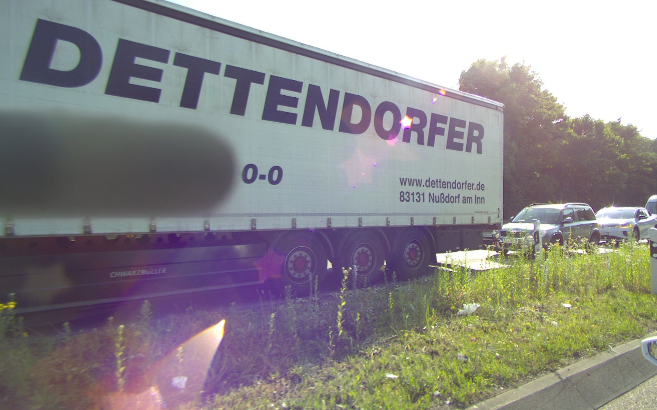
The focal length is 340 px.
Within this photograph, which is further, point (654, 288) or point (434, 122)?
point (434, 122)

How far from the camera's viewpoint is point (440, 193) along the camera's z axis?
7.23 metres

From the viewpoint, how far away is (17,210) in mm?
3543

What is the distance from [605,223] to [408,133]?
41.4 ft

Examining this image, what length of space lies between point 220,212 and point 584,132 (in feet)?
152

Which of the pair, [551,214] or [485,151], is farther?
[551,214]

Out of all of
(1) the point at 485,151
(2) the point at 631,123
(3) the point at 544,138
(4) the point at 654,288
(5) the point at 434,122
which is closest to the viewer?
(4) the point at 654,288

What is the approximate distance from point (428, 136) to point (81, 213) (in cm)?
615

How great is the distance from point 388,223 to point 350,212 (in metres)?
0.96

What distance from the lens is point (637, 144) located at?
48.9 m

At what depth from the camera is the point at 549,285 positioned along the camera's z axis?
5.63 metres

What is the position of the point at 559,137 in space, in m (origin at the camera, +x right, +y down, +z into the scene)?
(25.13, -7.38, 37.10)

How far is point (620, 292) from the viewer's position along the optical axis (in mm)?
5116

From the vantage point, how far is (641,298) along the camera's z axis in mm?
4833

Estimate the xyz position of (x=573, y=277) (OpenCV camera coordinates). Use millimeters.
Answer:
(4136, 1157, 5753)

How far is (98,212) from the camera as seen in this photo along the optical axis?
394 cm

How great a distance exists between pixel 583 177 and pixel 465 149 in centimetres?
3993

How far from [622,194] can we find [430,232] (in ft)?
227

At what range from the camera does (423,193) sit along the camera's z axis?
6989mm

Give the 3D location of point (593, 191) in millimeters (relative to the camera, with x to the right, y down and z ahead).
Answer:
(33485, -1942, 43020)

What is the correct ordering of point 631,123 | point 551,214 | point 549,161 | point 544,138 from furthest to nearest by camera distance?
1. point 631,123
2. point 549,161
3. point 544,138
4. point 551,214

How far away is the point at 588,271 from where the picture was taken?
6534 millimetres
